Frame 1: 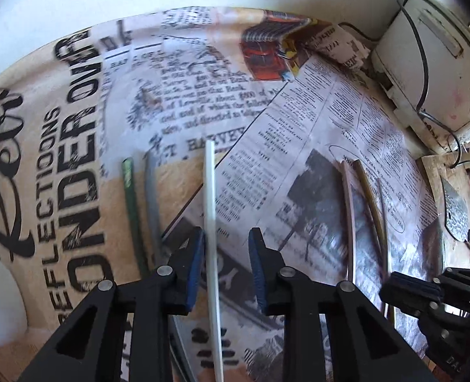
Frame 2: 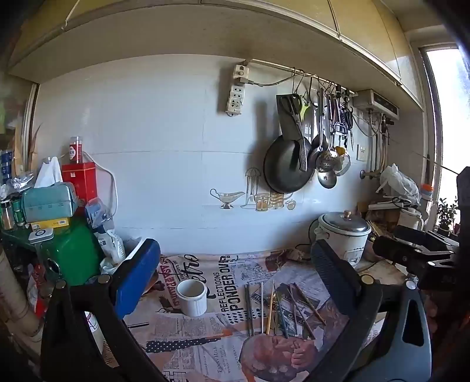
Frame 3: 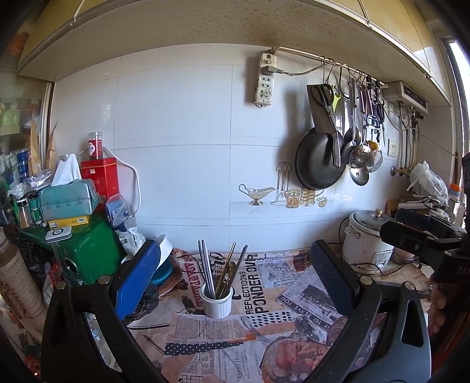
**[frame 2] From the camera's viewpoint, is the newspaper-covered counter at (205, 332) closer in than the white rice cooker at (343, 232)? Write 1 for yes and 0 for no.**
1

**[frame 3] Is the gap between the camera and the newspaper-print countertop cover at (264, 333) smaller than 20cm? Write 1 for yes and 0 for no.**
0

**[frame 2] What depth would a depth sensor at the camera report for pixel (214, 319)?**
Its depth is about 42.3cm.

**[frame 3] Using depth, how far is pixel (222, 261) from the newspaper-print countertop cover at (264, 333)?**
roughly 34.5cm

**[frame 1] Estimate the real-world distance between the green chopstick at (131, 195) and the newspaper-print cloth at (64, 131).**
Close to 10.0cm.

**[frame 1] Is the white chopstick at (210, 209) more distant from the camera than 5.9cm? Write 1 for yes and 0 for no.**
1

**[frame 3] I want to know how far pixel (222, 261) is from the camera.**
Looks like 67.3cm.

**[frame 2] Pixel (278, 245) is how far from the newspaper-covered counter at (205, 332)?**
It's about 50.8cm.

